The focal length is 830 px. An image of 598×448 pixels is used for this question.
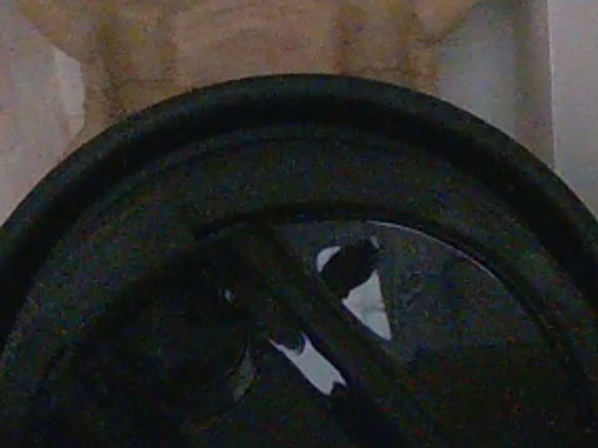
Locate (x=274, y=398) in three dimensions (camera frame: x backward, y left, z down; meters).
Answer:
(-0.084, 0.002, 0.017)

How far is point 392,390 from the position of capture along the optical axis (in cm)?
8.3

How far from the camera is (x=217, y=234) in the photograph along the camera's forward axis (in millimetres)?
81

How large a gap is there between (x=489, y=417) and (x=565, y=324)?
1.2 centimetres

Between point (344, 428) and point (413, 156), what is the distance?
0.03 m

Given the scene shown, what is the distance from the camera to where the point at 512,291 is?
3.30 inches

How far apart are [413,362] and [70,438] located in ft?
0.11

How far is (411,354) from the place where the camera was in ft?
0.28

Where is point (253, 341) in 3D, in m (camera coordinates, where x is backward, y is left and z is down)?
(-0.083, 0.004, 0.011)

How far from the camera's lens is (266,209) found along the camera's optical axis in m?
0.08

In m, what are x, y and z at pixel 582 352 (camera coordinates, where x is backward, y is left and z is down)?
(-0.084, -0.028, 0.013)

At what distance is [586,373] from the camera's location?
0.08m

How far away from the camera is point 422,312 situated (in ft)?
0.28

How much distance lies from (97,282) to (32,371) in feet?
0.03

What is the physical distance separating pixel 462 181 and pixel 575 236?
2.0 centimetres

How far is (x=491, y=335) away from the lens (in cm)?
8.4

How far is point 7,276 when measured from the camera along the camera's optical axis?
0.314 ft

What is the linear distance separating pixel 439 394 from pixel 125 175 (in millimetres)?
41
